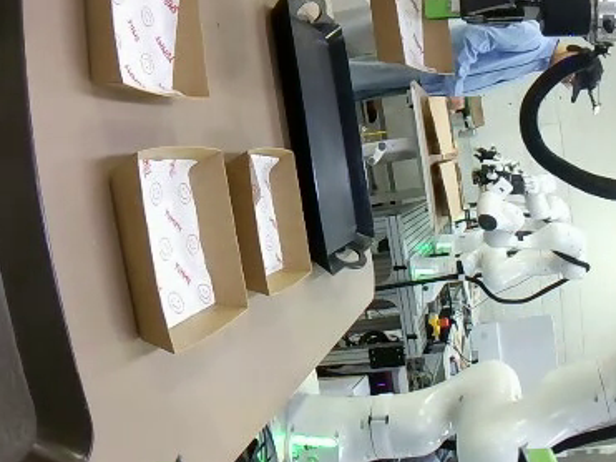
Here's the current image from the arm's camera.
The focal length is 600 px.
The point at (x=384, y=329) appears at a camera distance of 259.1 cm.
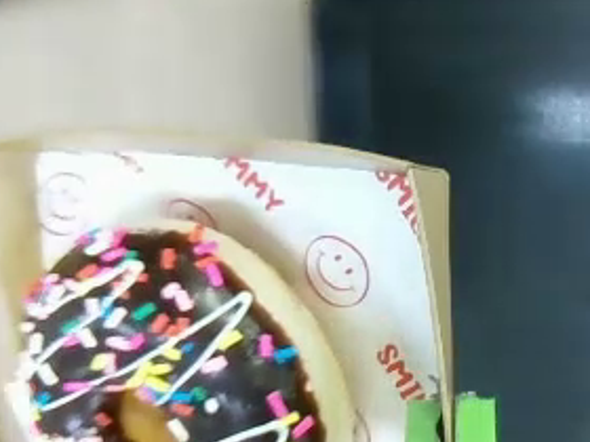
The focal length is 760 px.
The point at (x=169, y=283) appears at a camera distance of 16.3 cm.
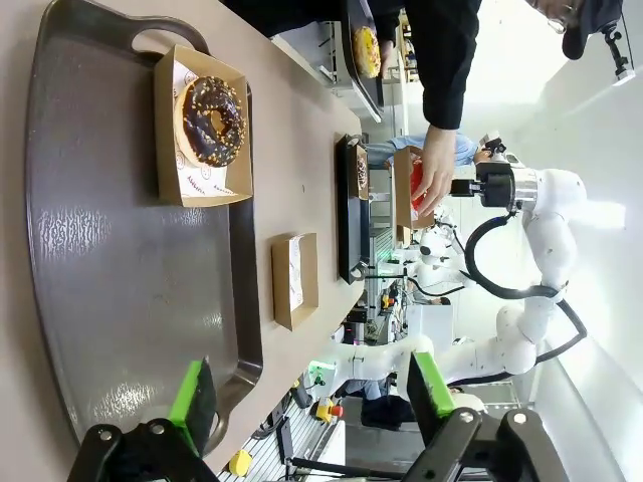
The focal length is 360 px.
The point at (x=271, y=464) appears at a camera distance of 85.5 cm.
